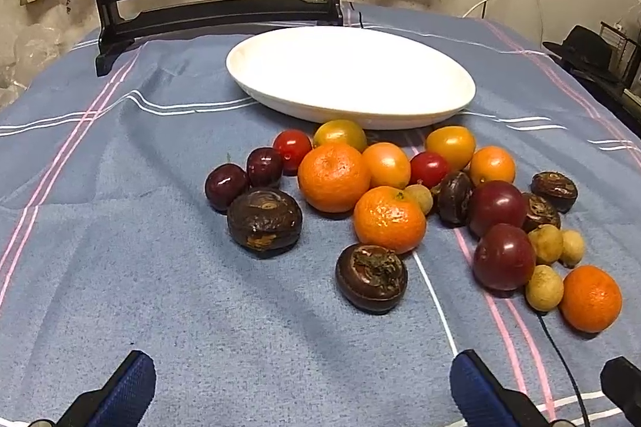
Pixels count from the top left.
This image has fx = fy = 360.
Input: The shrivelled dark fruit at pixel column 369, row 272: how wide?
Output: 3.7 centimeters
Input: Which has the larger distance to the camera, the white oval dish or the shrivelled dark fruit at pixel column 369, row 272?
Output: The white oval dish
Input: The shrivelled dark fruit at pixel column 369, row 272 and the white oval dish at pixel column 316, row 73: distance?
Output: 27.3 centimeters
